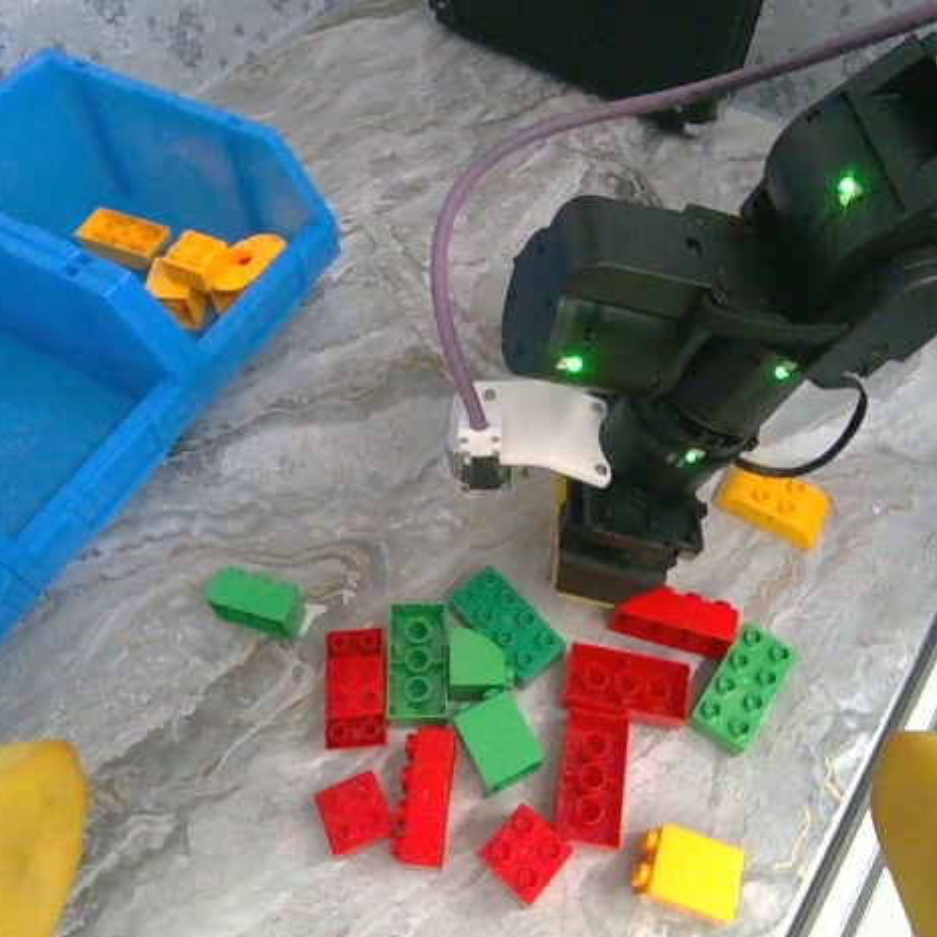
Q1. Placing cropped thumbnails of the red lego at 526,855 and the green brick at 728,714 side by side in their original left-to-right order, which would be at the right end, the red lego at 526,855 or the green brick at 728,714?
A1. the green brick

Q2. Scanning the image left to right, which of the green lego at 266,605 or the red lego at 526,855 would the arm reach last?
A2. the red lego

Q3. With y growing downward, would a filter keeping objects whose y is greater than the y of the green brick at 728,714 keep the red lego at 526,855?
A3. yes

